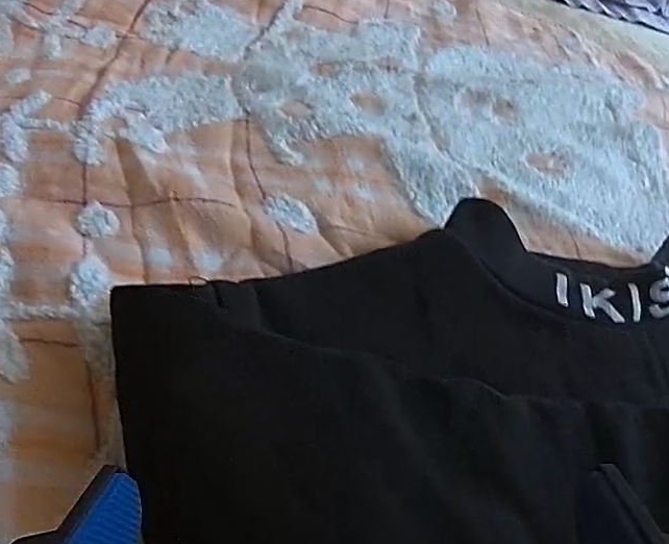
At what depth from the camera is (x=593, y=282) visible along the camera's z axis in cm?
27.0

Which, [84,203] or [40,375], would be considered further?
[84,203]

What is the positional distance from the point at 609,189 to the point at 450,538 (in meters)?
0.27

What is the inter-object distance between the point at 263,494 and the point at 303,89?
237 mm

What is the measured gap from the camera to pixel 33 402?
18.1 centimetres

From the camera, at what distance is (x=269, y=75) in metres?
0.34

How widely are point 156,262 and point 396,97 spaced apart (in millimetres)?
187

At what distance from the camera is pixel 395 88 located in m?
0.36

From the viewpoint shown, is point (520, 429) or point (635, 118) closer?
point (520, 429)

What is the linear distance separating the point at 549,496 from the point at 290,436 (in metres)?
0.08

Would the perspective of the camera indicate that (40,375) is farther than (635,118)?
No

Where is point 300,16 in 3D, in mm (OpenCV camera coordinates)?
(-23, -168, 398)

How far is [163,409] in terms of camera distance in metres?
0.17

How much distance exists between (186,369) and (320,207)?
122 millimetres

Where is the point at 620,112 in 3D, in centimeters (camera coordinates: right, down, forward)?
(20.8, -12.0, 42.9)

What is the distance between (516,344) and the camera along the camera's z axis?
0.763 ft

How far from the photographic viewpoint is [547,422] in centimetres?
20.6

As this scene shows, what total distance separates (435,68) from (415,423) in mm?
275

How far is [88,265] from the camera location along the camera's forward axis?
0.22 meters

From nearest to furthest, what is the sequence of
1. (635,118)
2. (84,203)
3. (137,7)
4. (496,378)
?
(496,378)
(84,203)
(137,7)
(635,118)

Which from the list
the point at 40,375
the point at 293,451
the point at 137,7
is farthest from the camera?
the point at 137,7

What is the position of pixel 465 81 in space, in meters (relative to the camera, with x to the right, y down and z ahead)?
(0.082, -0.121, 0.388)

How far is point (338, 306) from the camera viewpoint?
0.716 ft
